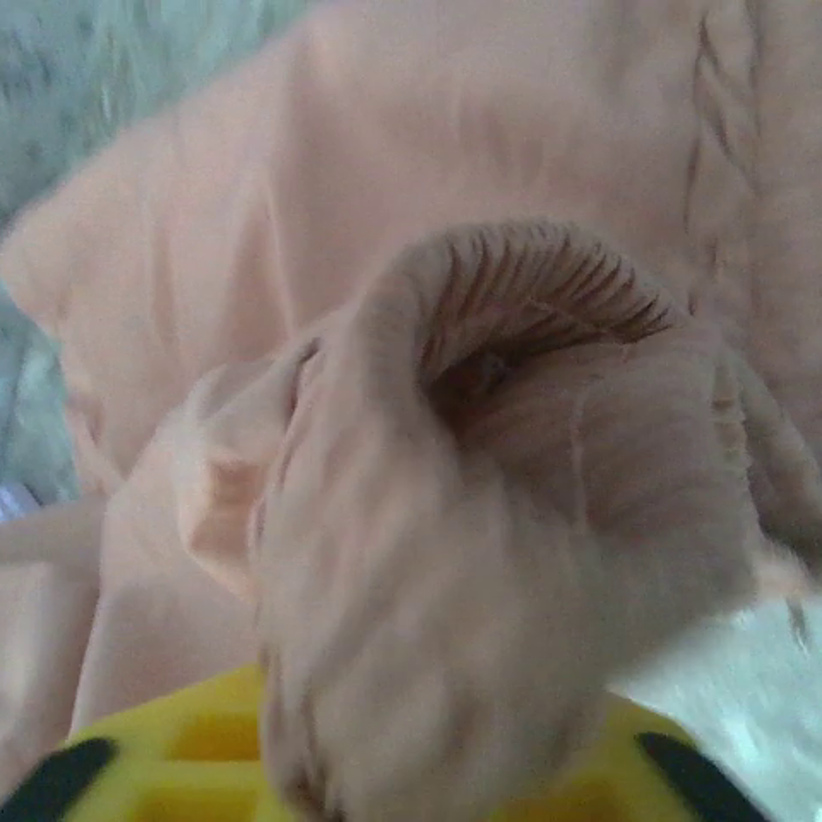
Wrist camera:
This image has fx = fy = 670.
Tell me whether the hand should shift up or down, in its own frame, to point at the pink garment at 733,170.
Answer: up
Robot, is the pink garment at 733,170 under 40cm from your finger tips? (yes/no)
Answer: yes
